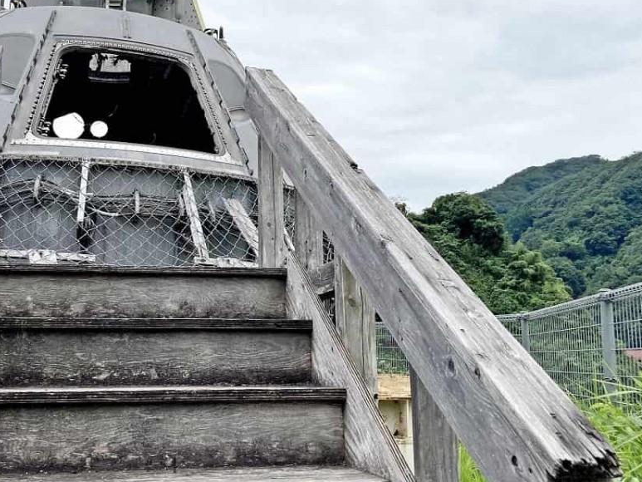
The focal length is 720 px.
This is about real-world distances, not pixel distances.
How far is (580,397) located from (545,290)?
17.2 meters

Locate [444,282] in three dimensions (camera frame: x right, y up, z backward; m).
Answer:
(0.27, -0.09, -1.61)

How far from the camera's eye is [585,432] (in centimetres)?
119

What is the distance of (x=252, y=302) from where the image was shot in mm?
2658

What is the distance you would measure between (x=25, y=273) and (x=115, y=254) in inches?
120

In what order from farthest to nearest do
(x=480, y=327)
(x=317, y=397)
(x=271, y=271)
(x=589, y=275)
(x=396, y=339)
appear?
(x=589, y=275), (x=271, y=271), (x=317, y=397), (x=396, y=339), (x=480, y=327)

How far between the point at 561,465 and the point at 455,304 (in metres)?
0.46

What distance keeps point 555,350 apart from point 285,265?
10.9ft

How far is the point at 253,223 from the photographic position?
233 inches

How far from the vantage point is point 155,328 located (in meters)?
2.22

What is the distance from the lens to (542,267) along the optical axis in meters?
22.1

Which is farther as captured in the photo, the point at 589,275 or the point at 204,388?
the point at 589,275

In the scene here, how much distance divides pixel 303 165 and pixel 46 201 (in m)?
3.54

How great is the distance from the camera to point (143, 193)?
18.8 feet

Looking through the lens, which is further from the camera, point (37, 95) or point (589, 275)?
point (589, 275)

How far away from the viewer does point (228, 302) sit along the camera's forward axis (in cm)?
260

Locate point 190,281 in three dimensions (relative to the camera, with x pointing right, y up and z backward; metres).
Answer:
(-0.46, -0.14, -2.54)

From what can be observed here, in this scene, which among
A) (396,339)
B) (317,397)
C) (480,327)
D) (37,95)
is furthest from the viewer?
(37,95)

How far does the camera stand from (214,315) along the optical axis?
8.39ft

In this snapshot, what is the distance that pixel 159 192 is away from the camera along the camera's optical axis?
19.0ft

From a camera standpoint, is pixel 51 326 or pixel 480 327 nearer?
pixel 480 327

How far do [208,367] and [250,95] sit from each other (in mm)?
1227

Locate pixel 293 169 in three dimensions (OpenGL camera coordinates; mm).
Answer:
(-97, 248, -2492)
